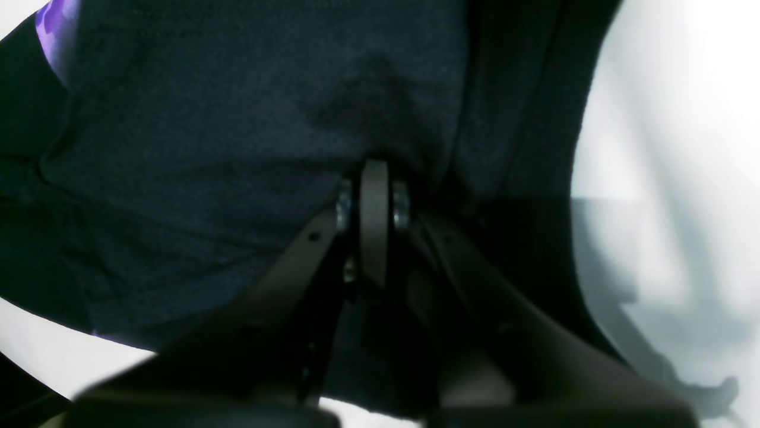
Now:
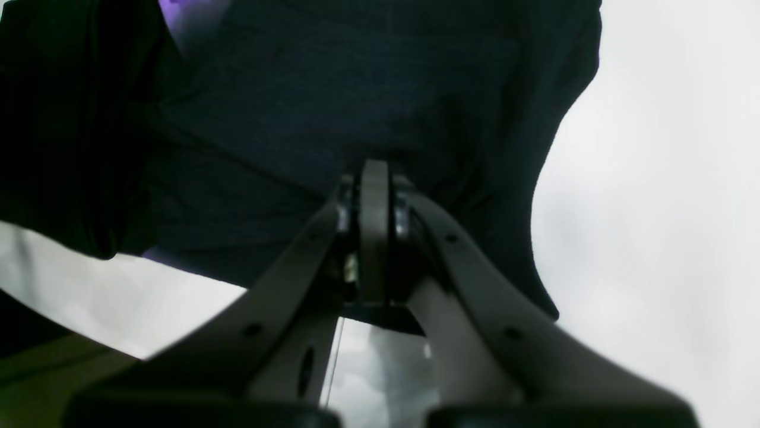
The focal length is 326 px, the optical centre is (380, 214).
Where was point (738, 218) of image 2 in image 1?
[707, 108]
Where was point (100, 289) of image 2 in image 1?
[44, 350]
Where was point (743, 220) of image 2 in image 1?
[717, 110]
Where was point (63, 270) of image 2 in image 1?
[18, 337]
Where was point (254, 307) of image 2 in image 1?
on the gripper
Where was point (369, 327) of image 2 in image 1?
hidden
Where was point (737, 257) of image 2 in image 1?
[719, 179]
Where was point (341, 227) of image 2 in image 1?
on the gripper
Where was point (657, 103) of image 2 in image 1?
out of view
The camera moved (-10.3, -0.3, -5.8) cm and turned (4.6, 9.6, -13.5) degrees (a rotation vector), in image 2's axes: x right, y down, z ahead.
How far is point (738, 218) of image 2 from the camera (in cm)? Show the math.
Match in image 1: (707, 108)
Lens distortion: too large to triangulate
Depth: about 15.9 cm
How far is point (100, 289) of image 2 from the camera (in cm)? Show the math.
Match in image 1: (44, 350)
Lens distortion: too large to triangulate
Depth: about 25.6 cm
